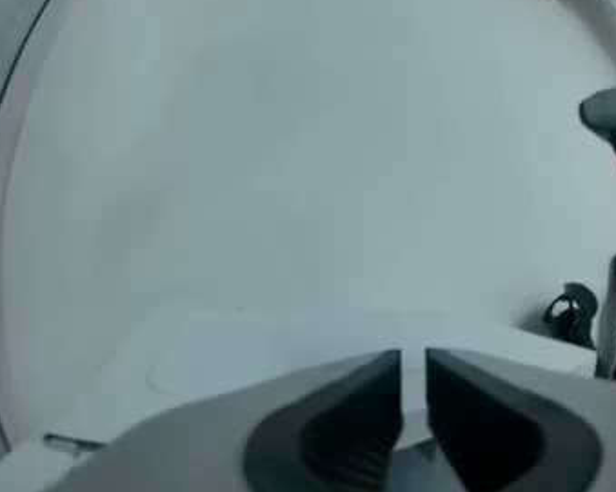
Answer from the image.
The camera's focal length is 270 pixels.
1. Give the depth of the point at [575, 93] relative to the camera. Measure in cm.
81.7
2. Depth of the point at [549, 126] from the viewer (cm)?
75.7
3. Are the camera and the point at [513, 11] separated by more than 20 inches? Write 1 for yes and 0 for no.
1
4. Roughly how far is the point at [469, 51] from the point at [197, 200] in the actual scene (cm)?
89.5
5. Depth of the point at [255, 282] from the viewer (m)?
0.528
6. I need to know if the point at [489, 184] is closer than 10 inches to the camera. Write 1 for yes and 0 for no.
0
